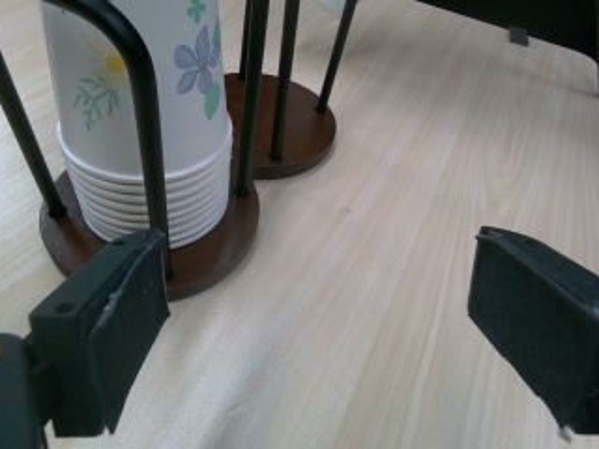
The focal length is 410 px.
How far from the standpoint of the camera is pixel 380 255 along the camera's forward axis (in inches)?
8.72

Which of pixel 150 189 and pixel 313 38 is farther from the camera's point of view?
pixel 313 38

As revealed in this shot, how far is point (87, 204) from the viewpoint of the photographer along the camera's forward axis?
0.555 feet

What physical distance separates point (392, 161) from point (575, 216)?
12.3cm

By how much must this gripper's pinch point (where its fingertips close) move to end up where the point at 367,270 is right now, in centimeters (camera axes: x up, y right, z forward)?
(-1.6, 3.1, 10.0)

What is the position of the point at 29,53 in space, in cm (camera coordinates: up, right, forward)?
(13.0, -20.5, 29.6)

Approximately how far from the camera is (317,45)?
380 millimetres

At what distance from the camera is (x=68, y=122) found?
0.468 feet

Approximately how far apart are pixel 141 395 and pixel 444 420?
4.80 inches

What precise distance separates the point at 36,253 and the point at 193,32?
0.132 meters

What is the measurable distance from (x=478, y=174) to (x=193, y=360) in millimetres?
224

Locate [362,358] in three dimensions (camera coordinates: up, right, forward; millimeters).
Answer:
(-59, 27, 180)

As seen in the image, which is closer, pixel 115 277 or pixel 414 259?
pixel 115 277

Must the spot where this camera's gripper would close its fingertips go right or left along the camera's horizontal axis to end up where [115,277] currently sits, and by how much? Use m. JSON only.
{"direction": "left", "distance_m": 0.038}

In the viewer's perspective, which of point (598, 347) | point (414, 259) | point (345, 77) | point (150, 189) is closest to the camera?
point (598, 347)

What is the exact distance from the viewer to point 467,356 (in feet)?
0.623

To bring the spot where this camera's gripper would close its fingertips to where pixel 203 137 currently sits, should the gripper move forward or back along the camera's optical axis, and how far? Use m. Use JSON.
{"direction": "forward", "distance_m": 0.041}

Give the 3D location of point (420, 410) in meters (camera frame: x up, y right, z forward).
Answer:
(-0.077, 0.049, 0.169)

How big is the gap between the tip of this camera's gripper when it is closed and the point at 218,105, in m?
0.078

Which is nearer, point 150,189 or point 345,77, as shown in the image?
point 150,189

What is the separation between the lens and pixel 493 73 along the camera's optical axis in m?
0.397

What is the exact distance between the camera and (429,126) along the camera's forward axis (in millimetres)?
316

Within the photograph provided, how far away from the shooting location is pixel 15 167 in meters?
0.219

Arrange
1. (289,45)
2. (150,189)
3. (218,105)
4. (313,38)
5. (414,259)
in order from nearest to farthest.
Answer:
(150,189) → (218,105) → (289,45) → (414,259) → (313,38)

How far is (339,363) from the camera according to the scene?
0.580 ft

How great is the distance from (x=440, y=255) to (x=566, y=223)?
0.099 meters

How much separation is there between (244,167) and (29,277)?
11.2 centimetres
